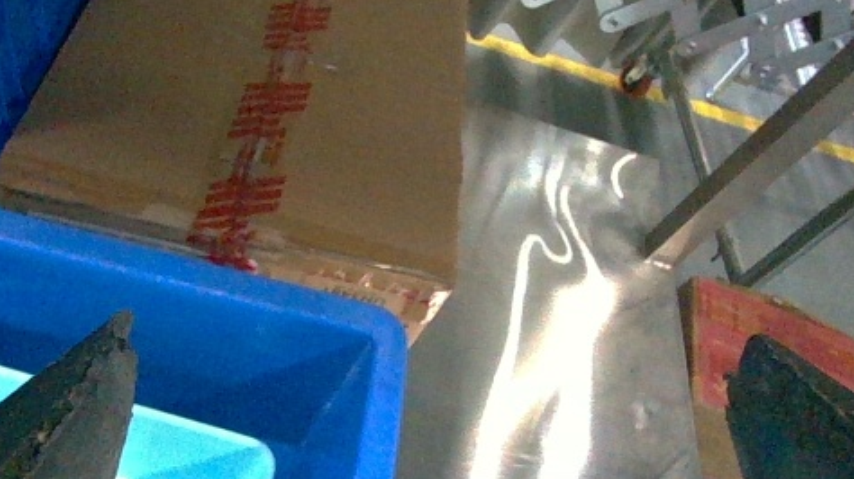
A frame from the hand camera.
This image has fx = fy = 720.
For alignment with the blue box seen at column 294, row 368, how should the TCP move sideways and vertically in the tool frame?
Left 52 mm, down 208 mm.
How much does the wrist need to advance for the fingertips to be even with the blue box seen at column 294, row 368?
205 mm.
